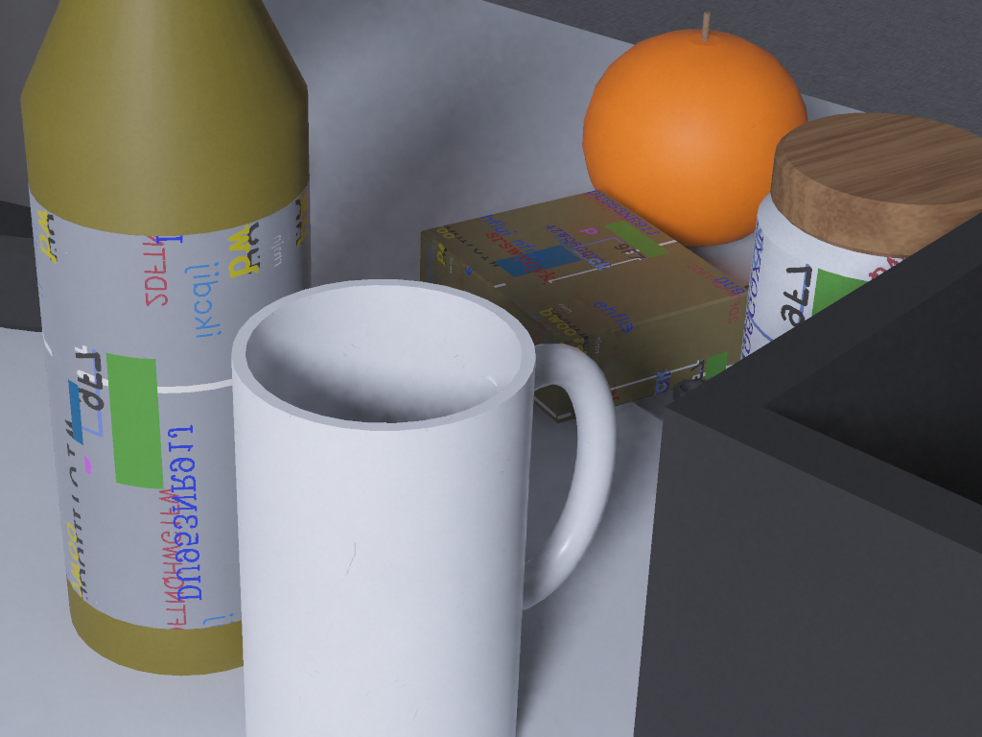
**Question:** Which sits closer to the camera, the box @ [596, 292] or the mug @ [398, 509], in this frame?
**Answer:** The mug.

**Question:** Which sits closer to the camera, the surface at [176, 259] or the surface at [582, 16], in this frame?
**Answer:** The surface at [176, 259].

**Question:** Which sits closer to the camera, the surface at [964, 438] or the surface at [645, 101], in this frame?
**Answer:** The surface at [964, 438].

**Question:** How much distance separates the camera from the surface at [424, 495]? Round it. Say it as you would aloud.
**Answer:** Forty centimetres.

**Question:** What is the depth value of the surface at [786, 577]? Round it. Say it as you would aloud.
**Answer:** Thirty-seven centimetres.

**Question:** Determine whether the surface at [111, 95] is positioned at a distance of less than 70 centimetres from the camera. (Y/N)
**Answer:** Y.

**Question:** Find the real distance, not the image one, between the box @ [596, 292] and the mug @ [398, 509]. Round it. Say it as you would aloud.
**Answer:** Twenty-three centimetres.

